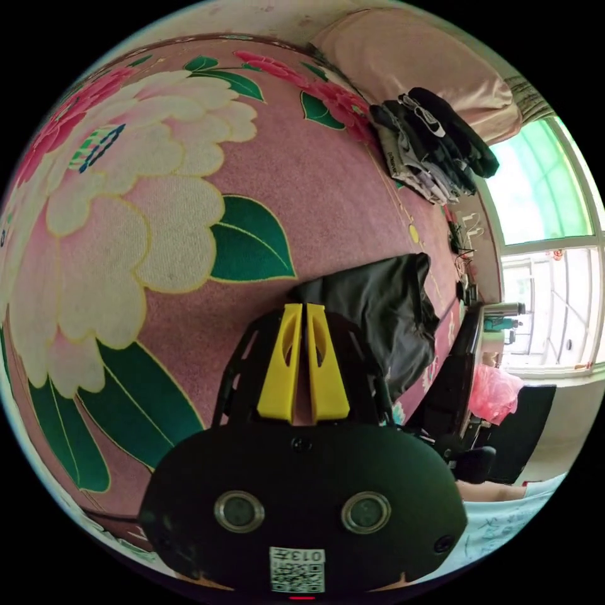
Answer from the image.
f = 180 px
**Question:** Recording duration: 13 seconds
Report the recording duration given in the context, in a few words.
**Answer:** 13 seconds

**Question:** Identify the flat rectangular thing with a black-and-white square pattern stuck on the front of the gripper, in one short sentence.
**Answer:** It is a label with a QR code on it.

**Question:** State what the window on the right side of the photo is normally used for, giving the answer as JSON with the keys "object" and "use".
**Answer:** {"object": "window", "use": "letting in light and fresh air"}

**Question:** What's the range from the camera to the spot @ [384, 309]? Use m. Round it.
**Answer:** Around 0.28 metres.

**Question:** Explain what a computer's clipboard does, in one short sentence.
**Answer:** It temporarily holds copied or cut data so that it can be pasted elsewhere.

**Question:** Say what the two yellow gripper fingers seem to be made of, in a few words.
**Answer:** Yellow plastic

